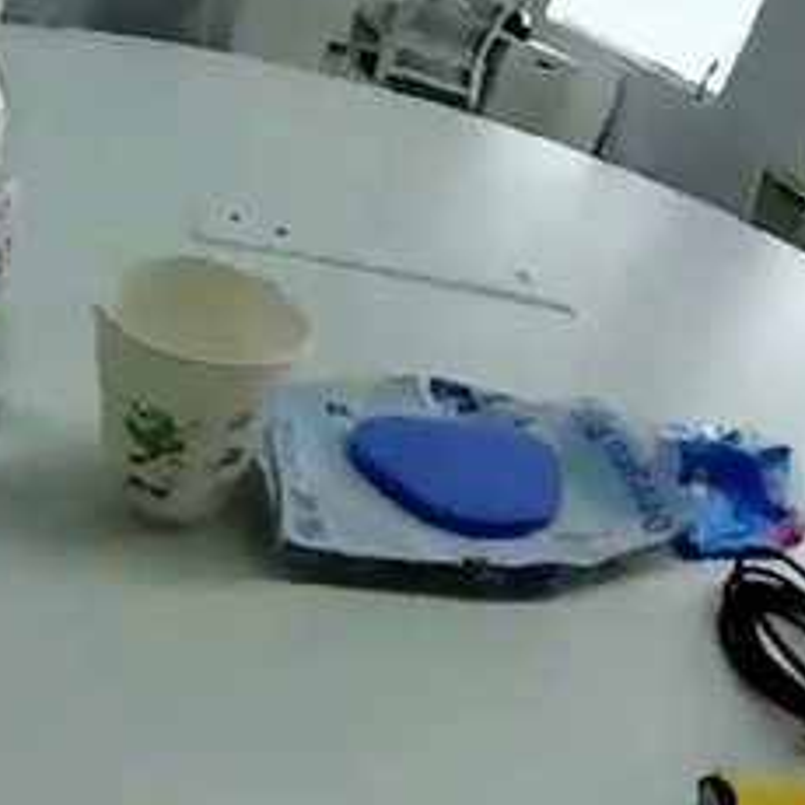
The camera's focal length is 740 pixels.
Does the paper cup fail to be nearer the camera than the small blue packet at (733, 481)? no
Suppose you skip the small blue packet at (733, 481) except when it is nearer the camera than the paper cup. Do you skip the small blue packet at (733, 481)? yes
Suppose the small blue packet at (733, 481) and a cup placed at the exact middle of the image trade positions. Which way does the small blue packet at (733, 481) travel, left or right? left
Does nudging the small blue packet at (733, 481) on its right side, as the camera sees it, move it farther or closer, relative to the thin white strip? closer
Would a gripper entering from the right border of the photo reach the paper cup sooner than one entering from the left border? no
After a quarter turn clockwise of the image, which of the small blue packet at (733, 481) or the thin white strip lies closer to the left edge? the small blue packet
